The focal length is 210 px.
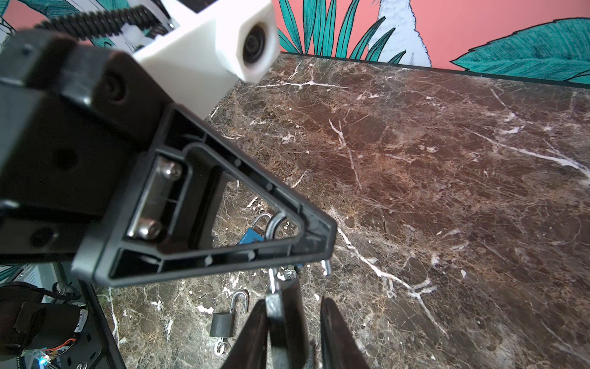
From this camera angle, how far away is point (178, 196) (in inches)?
3.27

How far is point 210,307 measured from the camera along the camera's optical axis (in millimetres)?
328

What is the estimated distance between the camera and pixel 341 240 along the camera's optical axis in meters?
0.31

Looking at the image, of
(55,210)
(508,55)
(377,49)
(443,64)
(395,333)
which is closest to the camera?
(55,210)

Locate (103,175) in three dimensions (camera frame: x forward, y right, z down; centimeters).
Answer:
(6.8, -6.3, -0.5)

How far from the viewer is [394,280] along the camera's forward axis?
268 mm

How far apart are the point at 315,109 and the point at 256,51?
0.36 meters

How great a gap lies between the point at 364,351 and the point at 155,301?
34.7cm

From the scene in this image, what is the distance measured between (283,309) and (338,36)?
598 millimetres

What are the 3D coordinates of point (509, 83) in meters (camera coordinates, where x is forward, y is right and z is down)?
(0.341, 0.357, -0.168)

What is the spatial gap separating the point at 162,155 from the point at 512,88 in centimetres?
50.3

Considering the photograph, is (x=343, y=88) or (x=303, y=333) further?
(x=343, y=88)

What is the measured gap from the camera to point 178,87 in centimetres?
10.1

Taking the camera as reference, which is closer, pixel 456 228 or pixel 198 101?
pixel 198 101

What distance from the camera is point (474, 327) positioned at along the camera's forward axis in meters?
0.23

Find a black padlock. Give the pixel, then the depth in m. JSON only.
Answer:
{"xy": [284, 322], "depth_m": 0.074}

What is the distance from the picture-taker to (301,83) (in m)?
0.52

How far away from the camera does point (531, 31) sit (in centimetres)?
32.3
